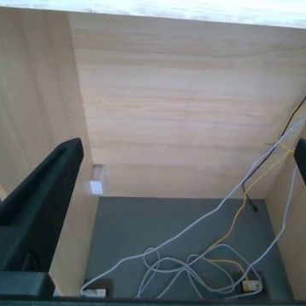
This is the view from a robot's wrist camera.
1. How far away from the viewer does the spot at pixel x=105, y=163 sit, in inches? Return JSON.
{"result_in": 41.7}
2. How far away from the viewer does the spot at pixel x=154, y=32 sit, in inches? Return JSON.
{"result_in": 28.8}
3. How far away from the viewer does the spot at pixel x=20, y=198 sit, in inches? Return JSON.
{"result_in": 3.7}
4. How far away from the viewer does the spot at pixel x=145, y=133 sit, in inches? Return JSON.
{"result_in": 37.8}
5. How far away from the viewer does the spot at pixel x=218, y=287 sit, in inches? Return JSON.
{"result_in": 38.5}
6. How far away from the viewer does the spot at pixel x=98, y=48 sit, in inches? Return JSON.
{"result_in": 30.0}
